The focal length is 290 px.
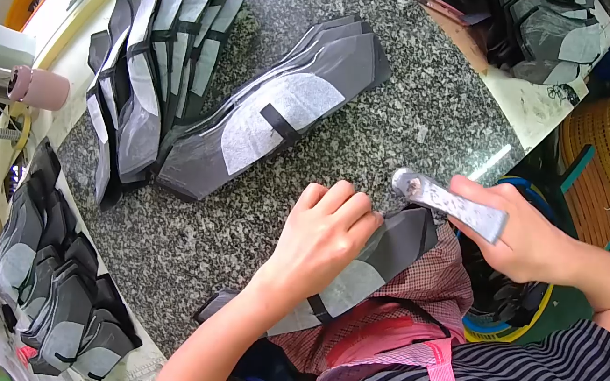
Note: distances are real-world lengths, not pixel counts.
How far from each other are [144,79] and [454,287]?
581mm

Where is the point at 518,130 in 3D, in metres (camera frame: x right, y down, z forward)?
(0.299, -0.089, 0.315)

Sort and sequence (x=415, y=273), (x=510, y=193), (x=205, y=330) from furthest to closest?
(x=415, y=273)
(x=205, y=330)
(x=510, y=193)

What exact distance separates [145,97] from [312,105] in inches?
7.75

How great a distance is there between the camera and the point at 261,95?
28.5 cm

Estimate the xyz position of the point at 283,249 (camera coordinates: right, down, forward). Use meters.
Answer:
(-0.021, 0.057, 0.276)

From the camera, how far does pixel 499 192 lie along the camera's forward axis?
0.199 meters

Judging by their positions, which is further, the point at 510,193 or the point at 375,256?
the point at 375,256

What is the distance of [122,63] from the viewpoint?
0.973ft

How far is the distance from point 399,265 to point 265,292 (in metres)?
0.156

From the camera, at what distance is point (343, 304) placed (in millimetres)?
303

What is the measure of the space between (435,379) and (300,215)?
213 millimetres

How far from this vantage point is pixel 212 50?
1.057 ft

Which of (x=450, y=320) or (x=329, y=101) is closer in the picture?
(x=329, y=101)

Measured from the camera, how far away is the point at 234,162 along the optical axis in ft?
1.011

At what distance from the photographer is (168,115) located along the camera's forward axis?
0.314m

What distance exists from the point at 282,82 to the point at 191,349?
30.2 cm

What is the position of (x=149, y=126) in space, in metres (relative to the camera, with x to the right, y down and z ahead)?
(-0.184, -0.079, 0.301)

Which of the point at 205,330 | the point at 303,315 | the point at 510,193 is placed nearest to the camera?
the point at 510,193

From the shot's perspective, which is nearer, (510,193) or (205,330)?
(510,193)

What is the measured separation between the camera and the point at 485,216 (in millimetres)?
157

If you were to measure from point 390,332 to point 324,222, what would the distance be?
271 mm

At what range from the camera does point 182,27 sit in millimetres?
257
